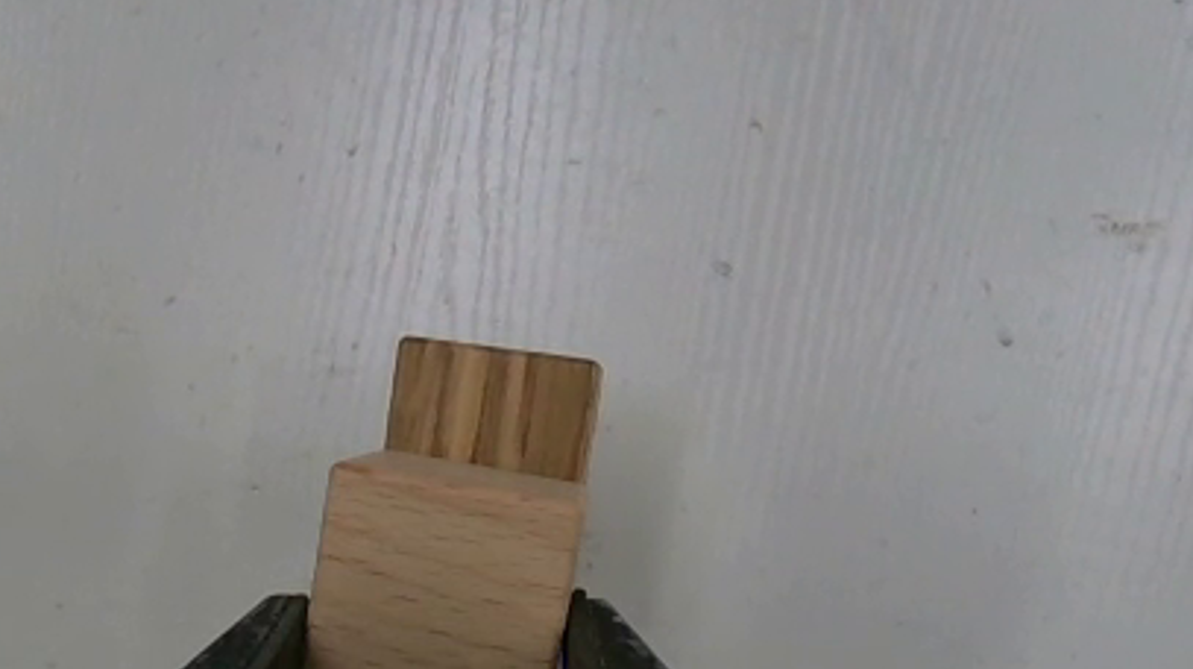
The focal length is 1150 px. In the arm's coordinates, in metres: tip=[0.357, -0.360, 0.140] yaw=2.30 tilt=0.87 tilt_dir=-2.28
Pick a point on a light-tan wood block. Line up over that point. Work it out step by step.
Light-tan wood block: pixel (447, 556)
Where the gripper would land: (432, 622)
Offset right in the image: about 0.004 m
Offset up in the image: about 0.009 m
Image right, in the arm's axes = (cos(yaw), sin(yaw)) = (cos(2.30), sin(2.30)) = (-0.666, 0.746)
Image up, in the arm's axes = (-sin(yaw), cos(yaw)) = (-0.746, -0.666)
Move = offset right * image right + offset up * image up = 0.004 * (-0.666, 0.746) + 0.009 * (-0.746, -0.666) = (-0.009, -0.003) m
New position = tip + move = (0.357, -0.360) + (-0.009, -0.003) = (0.348, -0.363) m
Distance to move = sqrt((-0.009)^2 + (-0.003)^2) = 0.009 m
Lined up already (within 0.02 m)? 0.009 < 0.02, so yes
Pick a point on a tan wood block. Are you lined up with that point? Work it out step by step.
Tan wood block: pixel (517, 409)
Where the gripper would land: (432, 622)
Offset right in the image: about 0.009 m
Offset up in the image: about 0.028 m
Image right, in the arm's axes = (cos(yaw), sin(yaw)) = (cos(2.30), sin(2.30)) = (-0.666, 0.746)
Image up, in the arm's axes = (-sin(yaw), cos(yaw)) = (-0.746, -0.666)
Move = offset right * image right + offset up * image up = 0.009 * (-0.666, 0.746) + 0.028 * (-0.746, -0.666) = (-0.027, -0.012) m
New position = tip + move = (0.357, -0.360) + (-0.027, -0.012) = (0.330, -0.372) m
Distance to move = sqrt((-0.027)^2 + (-0.012)^2) = 0.030 m
Lined up (within 0.02 m)? 0.030 >= 0.02, so no
